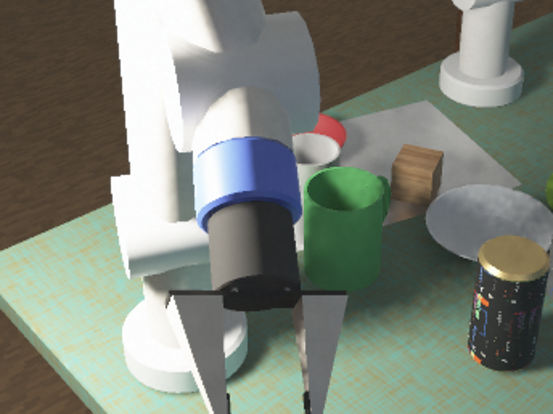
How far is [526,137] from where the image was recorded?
1300 mm

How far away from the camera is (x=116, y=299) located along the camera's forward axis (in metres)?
1.060

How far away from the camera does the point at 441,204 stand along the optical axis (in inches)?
45.18

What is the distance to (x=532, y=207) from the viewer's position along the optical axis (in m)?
1.140

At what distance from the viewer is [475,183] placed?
1.215m

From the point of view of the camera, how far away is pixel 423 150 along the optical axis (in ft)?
3.896

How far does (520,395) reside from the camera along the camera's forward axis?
935 millimetres

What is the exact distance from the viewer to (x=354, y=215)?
1001 millimetres

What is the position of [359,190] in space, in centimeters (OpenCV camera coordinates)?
(8.9, -1.8, 107.3)

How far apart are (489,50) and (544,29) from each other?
27.5 cm

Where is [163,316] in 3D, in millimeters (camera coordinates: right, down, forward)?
(-103, 100, 929)

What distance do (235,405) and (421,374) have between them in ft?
0.589

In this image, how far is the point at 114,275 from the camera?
3.579 feet

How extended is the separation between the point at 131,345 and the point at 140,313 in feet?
0.144

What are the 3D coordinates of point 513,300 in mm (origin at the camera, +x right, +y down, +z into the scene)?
(215, 86, 900)
